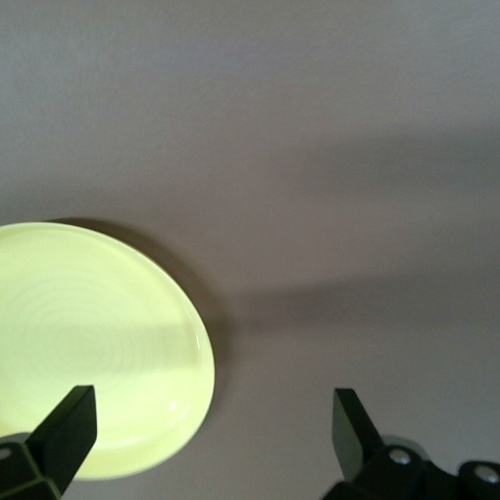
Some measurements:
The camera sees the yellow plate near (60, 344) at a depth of 26 cm.
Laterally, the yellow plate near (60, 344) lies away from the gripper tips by 11 cm to the left.
